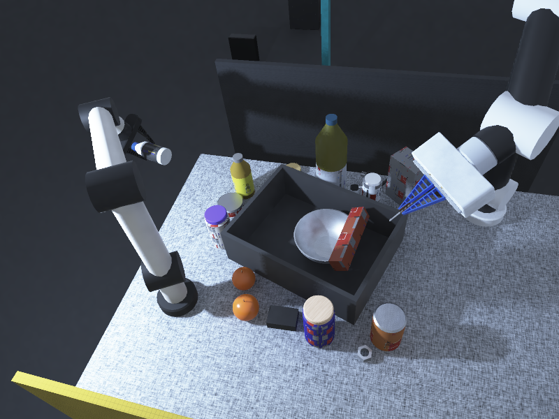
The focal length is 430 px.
1. What's the z-distance of the bottle at x=242, y=177 from the camera? Give it in m.
1.313 meters.
2. Measure the straight-line distance from the bottle at x=242, y=177 to the surface at x=492, y=86. Give it in m.
0.846 meters.
3. What's the range from the camera to the bowl at x=319, y=233? Give it in m.
1.264 meters.
4. Verify: the surface at x=383, y=232 has smaller depth from the camera than the jar at x=318, y=321. Yes or no?
No.
5. Is it the surface at x=492, y=86 or the surface at x=189, y=346 that's farther from the camera?
The surface at x=492, y=86.
6. Find the distance between the surface at x=502, y=174 and the camera. Give it in m.
1.097 meters.
7. Given 0.72 meters, is the surface at x=396, y=292 nearer the camera than that? Yes or no?
No.
8. 2 meters — is the can at x=388, y=326 closer than that to the camera? Yes or no?
Yes.
